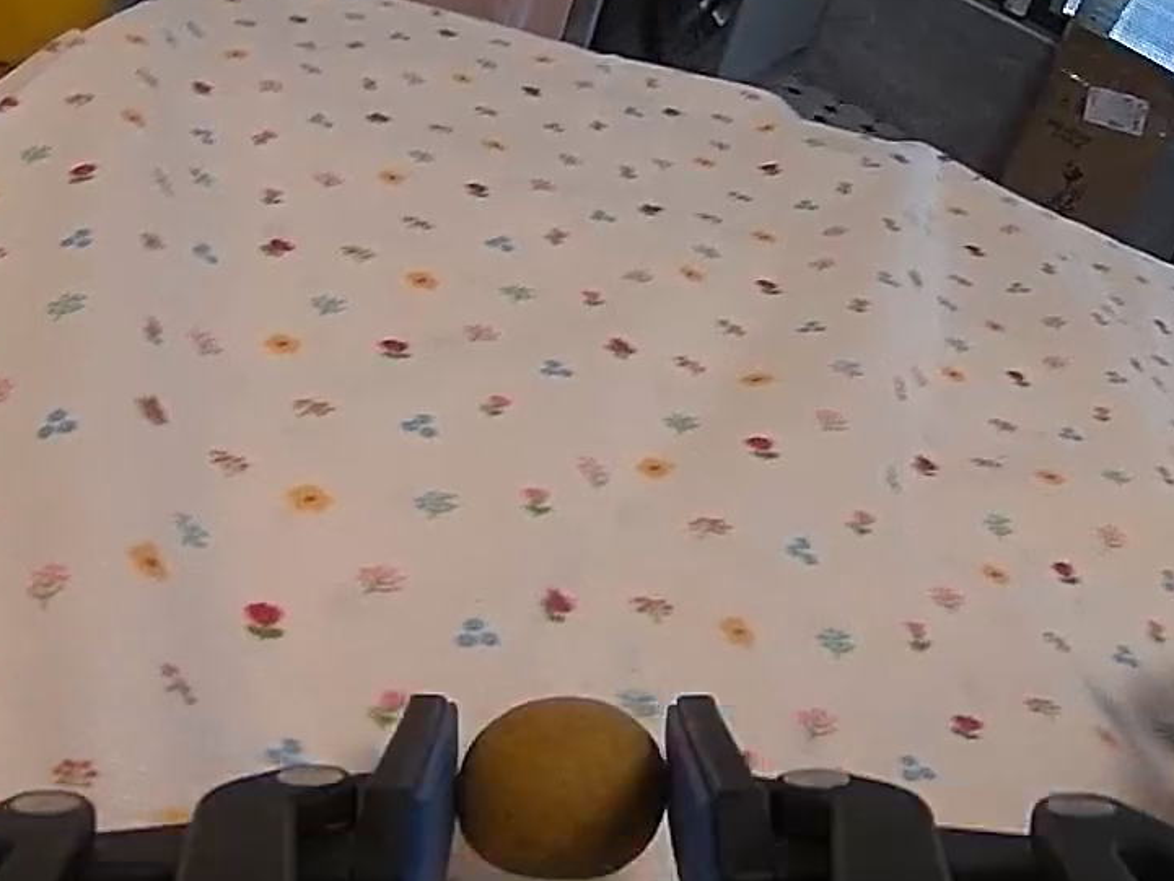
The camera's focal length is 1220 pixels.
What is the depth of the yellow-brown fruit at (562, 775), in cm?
14.0
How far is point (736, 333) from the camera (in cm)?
32.9
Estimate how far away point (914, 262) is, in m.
0.38
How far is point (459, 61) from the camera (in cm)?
42.2
